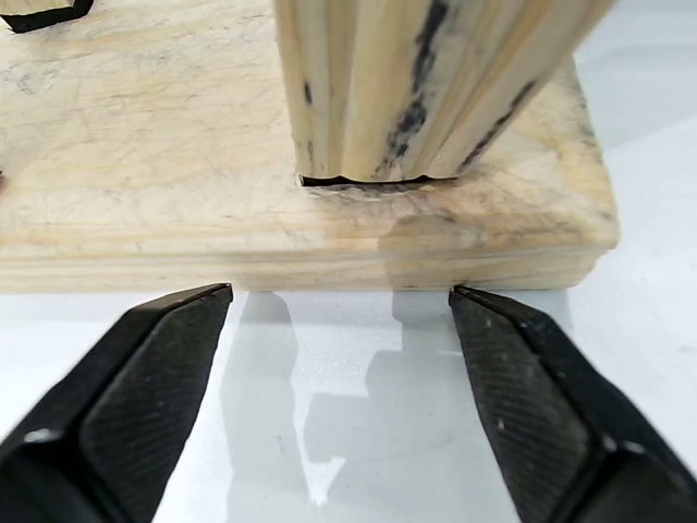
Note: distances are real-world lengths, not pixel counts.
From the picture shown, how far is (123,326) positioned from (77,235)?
0.178ft

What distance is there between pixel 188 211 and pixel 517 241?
88 millimetres

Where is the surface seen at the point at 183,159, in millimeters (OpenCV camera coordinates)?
(-50, -36, 99)

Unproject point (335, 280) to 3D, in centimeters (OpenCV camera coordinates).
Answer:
(-0.4, 0.0, 10.2)

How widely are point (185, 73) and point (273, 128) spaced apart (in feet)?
0.15

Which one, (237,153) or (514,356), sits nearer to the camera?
(514,356)

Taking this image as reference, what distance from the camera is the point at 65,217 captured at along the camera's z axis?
0.335ft

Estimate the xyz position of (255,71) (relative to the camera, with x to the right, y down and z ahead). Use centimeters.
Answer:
(-3.2, -7.0, 11.2)

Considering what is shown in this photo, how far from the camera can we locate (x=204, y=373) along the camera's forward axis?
82 mm

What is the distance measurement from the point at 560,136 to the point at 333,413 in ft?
0.33

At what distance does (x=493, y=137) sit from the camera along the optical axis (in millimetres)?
64

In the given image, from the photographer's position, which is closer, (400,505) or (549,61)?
(549,61)

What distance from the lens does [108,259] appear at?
0.327 feet

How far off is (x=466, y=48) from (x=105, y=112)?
123 millimetres

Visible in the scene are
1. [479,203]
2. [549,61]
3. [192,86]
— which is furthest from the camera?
[192,86]

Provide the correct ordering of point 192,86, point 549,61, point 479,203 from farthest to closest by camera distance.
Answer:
point 192,86 → point 479,203 → point 549,61

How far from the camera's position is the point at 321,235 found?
0.08 m

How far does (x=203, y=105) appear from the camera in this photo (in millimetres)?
108

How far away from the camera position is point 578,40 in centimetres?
4.8

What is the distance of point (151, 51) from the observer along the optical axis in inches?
4.87

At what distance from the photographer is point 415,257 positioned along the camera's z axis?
84 millimetres

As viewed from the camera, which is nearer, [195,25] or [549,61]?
[549,61]
